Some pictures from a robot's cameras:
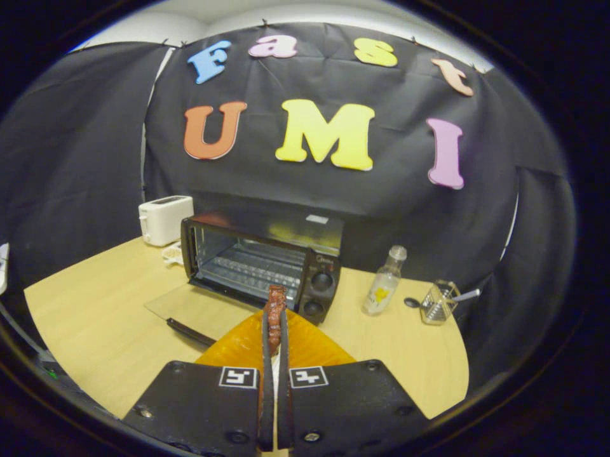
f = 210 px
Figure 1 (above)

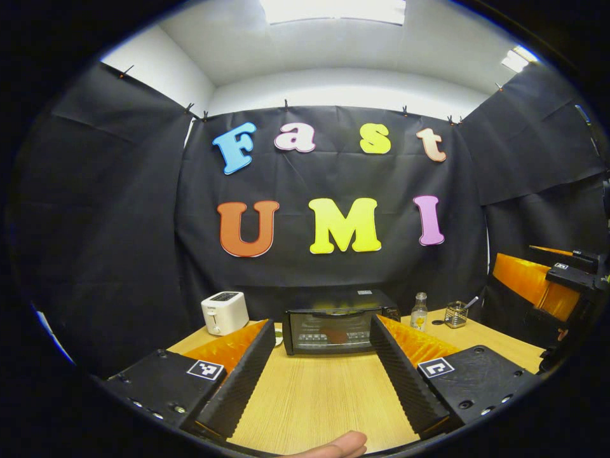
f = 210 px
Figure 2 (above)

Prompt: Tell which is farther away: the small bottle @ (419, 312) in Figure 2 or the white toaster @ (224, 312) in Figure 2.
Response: Between the small bottle @ (419, 312) in Figure 2 and the white toaster @ (224, 312) in Figure 2, the more distant from the lens is the white toaster.

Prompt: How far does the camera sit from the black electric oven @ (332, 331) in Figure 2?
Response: From the lens, the black electric oven @ (332, 331) in Figure 2 is about 51.5 cm away.

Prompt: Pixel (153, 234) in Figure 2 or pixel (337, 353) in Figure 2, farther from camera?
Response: Seen from the camera, of pixel (153, 234) in Figure 2 and pixel (337, 353) in Figure 2 the further one is pixel (153, 234) in Figure 2.

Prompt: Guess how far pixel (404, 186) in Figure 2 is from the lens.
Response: Pixel (404, 186) in Figure 2 has a depth from the camera of 92.9 cm.

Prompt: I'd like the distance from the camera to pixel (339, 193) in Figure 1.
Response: Along the camera's viewing axis, pixel (339, 193) in Figure 1 is 73.2 cm out.

